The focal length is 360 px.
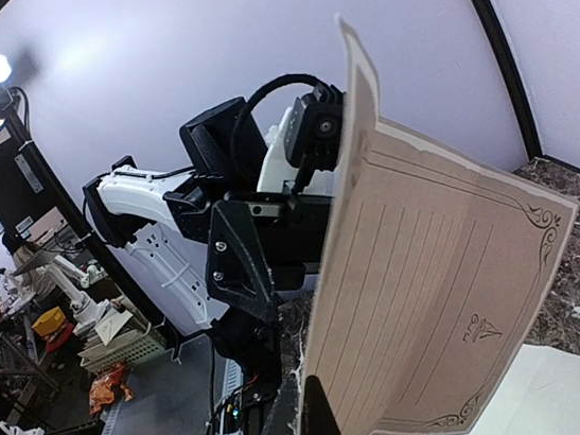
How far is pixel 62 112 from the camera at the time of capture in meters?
0.65

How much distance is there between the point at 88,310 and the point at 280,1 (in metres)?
1.25

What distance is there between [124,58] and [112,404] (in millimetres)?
810

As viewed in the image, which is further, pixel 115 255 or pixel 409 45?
pixel 115 255

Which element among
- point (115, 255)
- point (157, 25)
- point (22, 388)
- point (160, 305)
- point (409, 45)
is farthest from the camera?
point (22, 388)

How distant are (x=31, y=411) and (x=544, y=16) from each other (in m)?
3.73

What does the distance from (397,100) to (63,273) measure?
4.183 ft

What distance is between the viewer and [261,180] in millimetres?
262

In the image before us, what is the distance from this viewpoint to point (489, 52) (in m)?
0.67

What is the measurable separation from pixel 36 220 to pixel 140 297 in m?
0.34

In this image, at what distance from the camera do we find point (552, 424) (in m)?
0.28

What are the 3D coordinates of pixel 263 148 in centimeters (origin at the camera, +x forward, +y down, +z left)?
(30.7, -5.9, 2.3)

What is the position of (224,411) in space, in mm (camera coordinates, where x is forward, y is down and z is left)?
(590, 350, 120)

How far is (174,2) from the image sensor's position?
1.942 feet

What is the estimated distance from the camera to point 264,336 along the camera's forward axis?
0.71 metres

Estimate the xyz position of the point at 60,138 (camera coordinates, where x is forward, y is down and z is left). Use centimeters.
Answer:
(66.8, -16.6, 49.7)

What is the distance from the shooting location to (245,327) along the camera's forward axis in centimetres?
59.5

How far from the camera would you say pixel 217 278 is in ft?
0.75

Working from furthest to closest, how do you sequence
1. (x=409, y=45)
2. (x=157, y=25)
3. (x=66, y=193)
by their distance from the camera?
1. (x=66, y=193)
2. (x=409, y=45)
3. (x=157, y=25)

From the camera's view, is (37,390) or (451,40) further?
(37,390)

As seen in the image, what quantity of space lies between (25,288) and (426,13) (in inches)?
149.13

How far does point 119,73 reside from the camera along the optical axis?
24.94 inches
